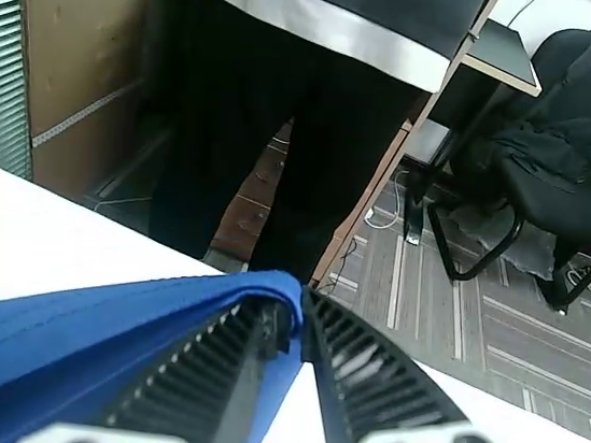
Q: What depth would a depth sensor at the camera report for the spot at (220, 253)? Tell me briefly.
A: The spot at (220, 253) sits about 1.39 meters away.
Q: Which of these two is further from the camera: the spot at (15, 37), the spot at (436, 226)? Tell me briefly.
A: The more distant is the spot at (436, 226).
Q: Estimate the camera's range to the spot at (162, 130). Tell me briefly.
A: 1.78 meters or so.
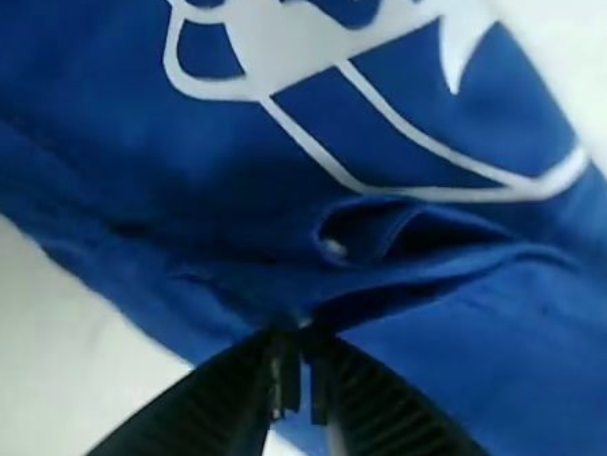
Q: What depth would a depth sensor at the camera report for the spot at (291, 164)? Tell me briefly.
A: The spot at (291, 164) sits about 0.16 meters away.
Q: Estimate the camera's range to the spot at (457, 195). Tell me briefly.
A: 0.16 meters or so.
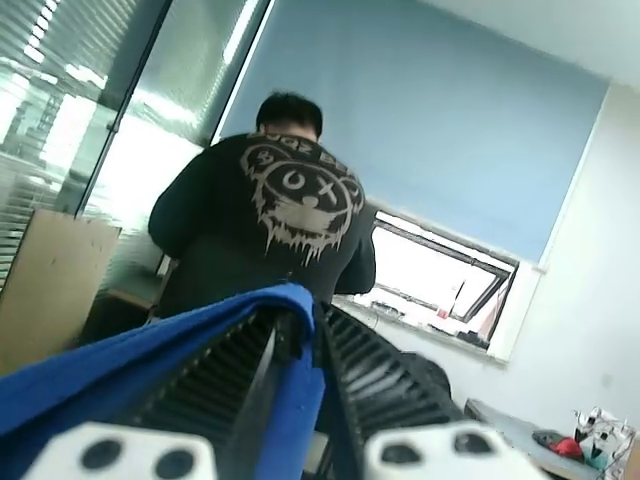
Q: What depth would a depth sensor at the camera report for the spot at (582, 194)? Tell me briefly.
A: The spot at (582, 194) sits about 3.12 meters away.
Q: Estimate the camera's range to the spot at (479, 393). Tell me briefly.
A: 3.18 meters or so.
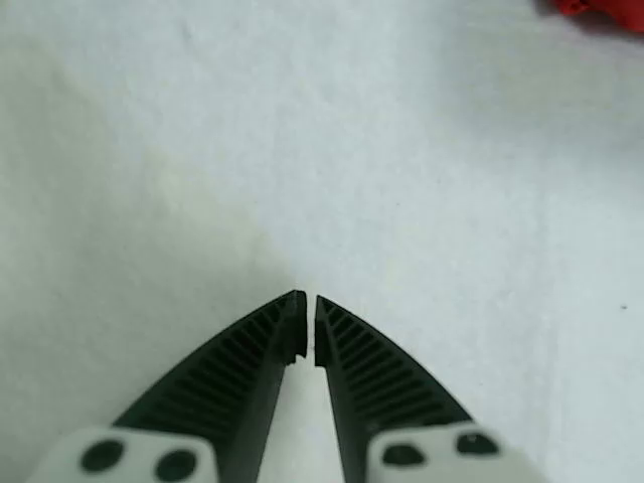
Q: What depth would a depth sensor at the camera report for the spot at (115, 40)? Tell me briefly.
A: The spot at (115, 40) sits about 0.15 meters away.
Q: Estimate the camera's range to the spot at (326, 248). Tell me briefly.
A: 0.14 meters or so.
